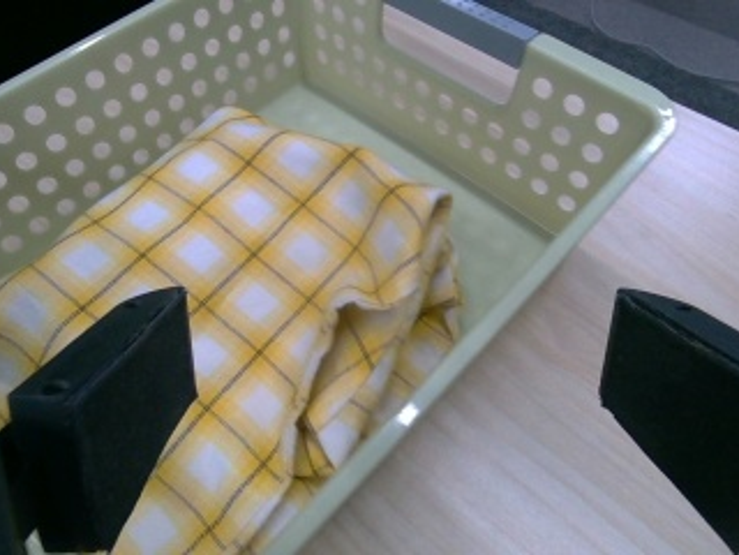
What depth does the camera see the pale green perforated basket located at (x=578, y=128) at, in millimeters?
Roughly 208 millimeters.
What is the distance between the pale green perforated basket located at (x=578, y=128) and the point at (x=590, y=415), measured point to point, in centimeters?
Roughly 11.8 centimeters.
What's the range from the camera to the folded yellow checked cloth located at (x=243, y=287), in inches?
Roughly 8.0 inches.
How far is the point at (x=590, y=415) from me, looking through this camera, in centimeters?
Roughly 21.0 centimeters.
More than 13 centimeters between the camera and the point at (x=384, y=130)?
Yes.
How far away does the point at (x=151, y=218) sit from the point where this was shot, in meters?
Roughly 0.202 meters.
